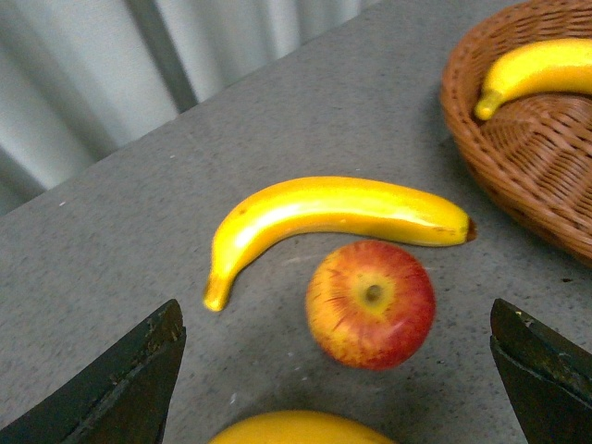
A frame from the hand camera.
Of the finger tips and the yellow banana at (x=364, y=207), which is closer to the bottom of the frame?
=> the finger tips
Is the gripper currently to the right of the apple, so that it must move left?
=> nope
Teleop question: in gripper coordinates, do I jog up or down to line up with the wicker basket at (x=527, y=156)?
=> down
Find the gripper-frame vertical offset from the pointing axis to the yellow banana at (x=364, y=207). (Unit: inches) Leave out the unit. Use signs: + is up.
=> -1.8
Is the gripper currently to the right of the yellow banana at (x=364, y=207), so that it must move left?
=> nope
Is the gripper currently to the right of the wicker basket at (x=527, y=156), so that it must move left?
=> nope
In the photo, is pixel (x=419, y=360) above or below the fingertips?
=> below
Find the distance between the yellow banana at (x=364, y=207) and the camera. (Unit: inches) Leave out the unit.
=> 10.0
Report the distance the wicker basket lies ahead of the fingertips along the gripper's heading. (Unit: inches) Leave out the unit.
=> 7.8
